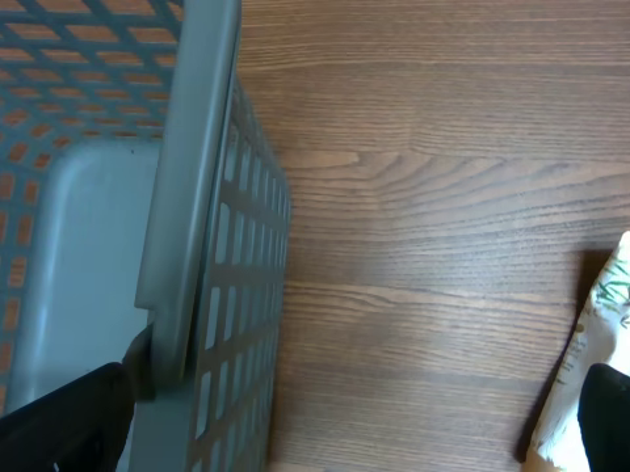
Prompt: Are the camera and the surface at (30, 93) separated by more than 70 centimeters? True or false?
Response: False.

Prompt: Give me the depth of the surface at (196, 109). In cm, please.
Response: Estimated at 13.3 centimeters.

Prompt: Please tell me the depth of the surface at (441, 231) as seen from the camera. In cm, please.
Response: Estimated at 37.0 centimeters.

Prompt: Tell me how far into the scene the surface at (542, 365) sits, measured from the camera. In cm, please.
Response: About 34.3 centimeters from the camera.

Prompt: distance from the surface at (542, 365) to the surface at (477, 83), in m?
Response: It's about 0.255 meters.

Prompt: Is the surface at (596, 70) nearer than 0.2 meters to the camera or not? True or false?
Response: False.

